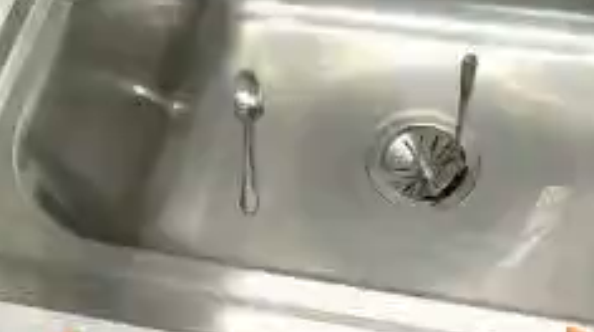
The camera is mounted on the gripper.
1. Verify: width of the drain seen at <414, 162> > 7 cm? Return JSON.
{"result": true}
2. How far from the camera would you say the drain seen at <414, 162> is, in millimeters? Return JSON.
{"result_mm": 617}
